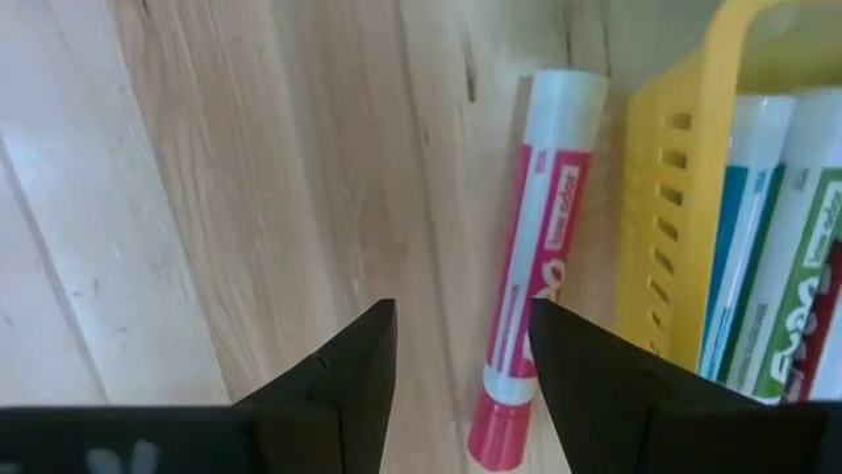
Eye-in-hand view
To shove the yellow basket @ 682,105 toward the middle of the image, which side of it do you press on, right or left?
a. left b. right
b
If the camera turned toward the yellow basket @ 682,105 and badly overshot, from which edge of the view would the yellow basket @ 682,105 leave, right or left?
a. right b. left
b
